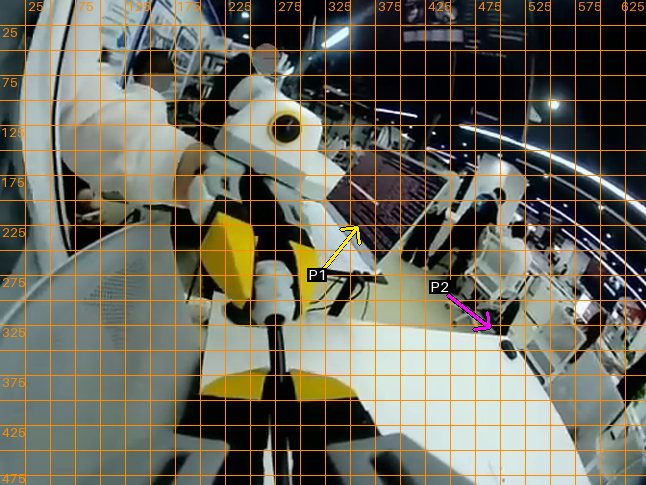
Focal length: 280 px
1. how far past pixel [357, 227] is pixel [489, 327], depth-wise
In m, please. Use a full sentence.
How much farther pixel [489, 327] is than pixel [357, 227] from the camera: 2.13 metres.
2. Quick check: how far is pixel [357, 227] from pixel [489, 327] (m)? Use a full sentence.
From pixel [357, 227] to pixel [489, 327] it is 3.06 metres.
